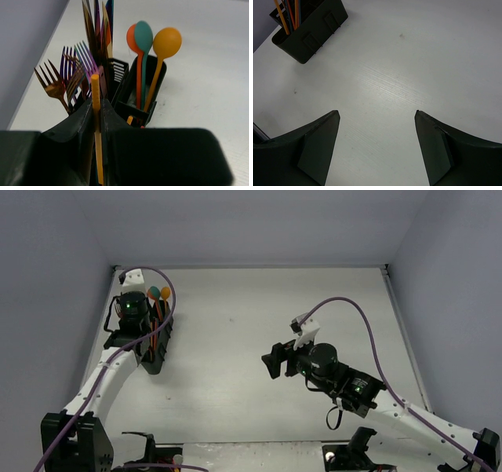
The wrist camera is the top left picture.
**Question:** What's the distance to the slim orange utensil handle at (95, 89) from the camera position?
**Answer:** Approx. 4.2 inches.

